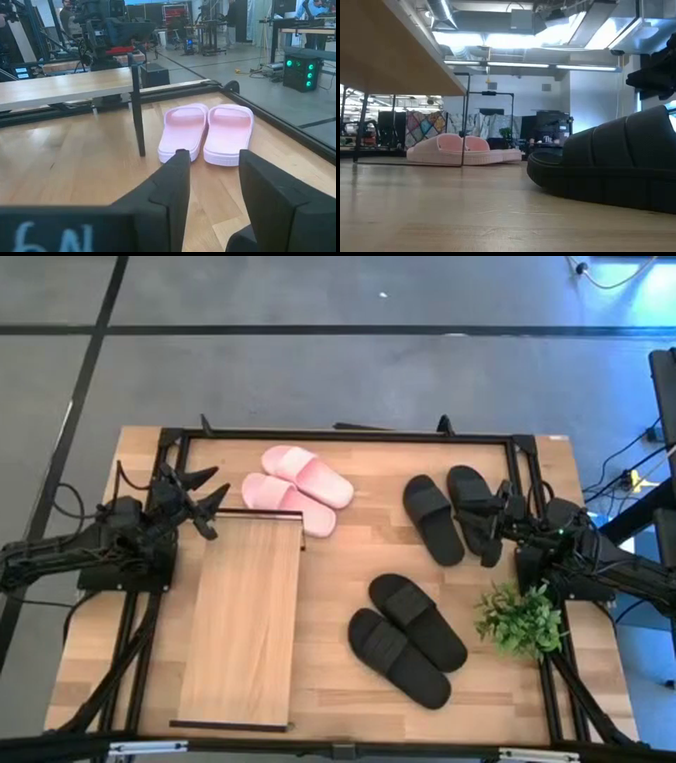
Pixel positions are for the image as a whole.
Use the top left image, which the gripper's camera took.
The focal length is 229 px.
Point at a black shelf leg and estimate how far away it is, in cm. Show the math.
Location: (137, 112)
Edges: (132, 65), (141, 156)
Span in the image = √((141 - 132)² + (156 - 65)²) = 91 px
Physical span ≈ 18.1 cm
Distance from the camera = focal length × physical span / span in the image = 229 × 18.1 / 91 = 45.5 cm
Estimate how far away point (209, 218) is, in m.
0.308
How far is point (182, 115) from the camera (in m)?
0.514
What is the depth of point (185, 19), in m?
4.595
